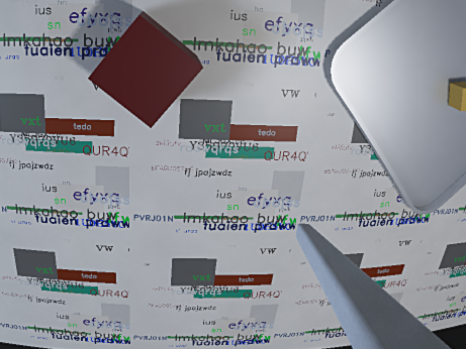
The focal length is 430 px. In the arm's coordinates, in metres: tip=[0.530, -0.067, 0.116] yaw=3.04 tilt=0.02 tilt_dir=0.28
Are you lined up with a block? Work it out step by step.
Block: pixel (147, 70)
Spot straight below the gripper: (145, 84)
Gap right in the picture ≈ 0.001 m
Gap up in the picture ≈ 0.009 m
Picture right, in the arm's axes = (cos(yaw), sin(yaw)) = (cos(3.04), sin(3.04)) = (-0.995, 0.101)
Picture up, in the arm's axes = (-sin(yaw), cos(yaw)) = (-0.101, -0.995)
Move = gap right × picture right + gap up × picture up = 0.001 × (-0.995, 0.101) + 0.009 × (-0.101, -0.995) = (-0.002, -0.009) m
New position = tip + move = (0.530, -0.067) + (-0.002, -0.009) = (0.528, -0.076) m
Length of the move = √((-0.002)² + (-0.009)²) = 0.009 m
Lined up (within 0.02 m)? 0.009 < 0.02, so yes
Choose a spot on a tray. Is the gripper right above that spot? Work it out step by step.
Tray: pixel (414, 80)
Spot straight below the gripper: (145, 84)
Gap right in the picture ≈ 0.240 m
Gap up in the picture ≈ -0.004 m
Picture right, in the arm's axes = (cos(yaw), sin(yaw)) = (cos(3.04), sin(3.04)) = (-0.995, 0.101)
Picture up, in the arm's axes = (-sin(yaw), cos(yaw)) = (-0.101, -0.995)
Move = gap right × picture right + gap up × picture up = 0.240 × (-0.995, 0.101) + (-0.004) × (-0.101, -0.995) = (-0.238, 0.028) m
New position = tip + move = (0.530, -0.067) + (-0.238, 0.028) = (0.292, -0.039) m
Length of the move = √((-0.238)² + 0.028²) = 0.240 m
Lined up (within 0.02 m)? 0.240 ≥ 0.02, so no
